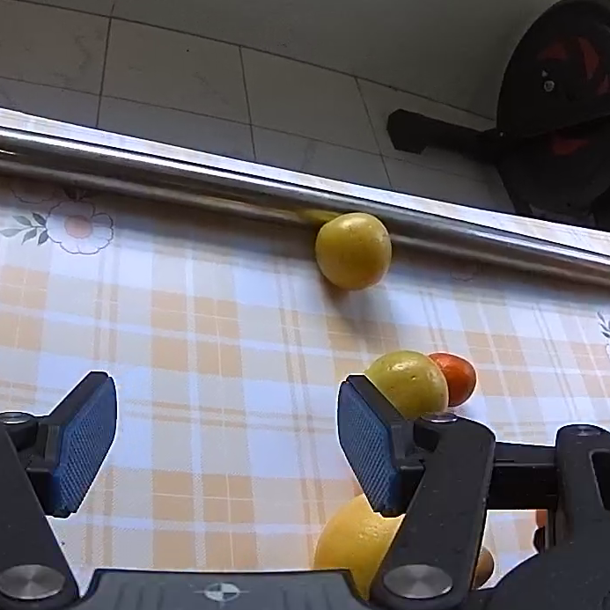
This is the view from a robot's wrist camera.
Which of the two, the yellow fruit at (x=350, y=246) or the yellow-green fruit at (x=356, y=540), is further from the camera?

yellow fruit

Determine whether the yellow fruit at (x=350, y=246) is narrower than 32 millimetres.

No

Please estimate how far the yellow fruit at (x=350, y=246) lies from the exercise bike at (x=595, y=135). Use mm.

989

